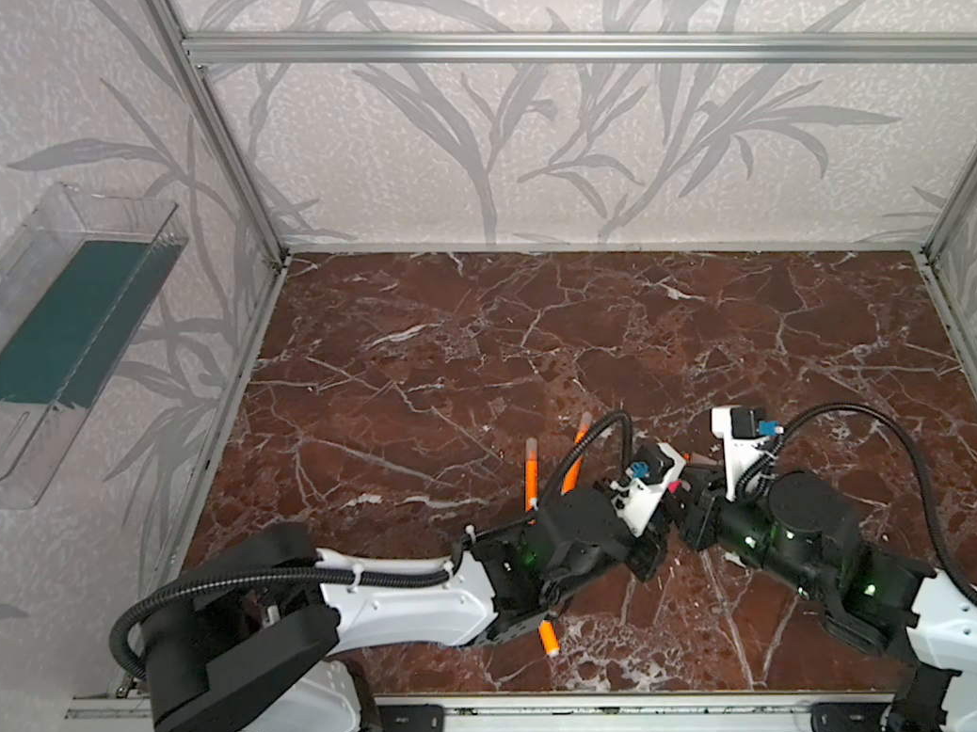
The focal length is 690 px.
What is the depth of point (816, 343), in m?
1.110
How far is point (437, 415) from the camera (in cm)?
102.3
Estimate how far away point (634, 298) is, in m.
1.172
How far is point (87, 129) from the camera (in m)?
0.810
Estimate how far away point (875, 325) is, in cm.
113.4
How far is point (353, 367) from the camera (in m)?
1.081
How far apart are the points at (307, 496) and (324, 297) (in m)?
0.366
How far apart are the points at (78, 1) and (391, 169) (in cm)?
45.9
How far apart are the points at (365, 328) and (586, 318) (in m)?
0.361
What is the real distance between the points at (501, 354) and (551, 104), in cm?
39.4
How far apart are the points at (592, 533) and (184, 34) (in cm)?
85.9
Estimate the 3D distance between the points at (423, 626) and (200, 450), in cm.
66.1
